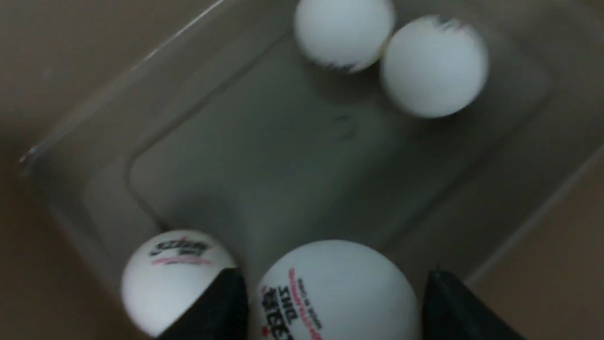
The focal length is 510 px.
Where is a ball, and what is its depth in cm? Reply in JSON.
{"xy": [434, 65], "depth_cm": 19.8}
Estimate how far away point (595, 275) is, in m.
0.149
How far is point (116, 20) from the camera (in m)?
0.215
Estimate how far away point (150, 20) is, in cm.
22.7
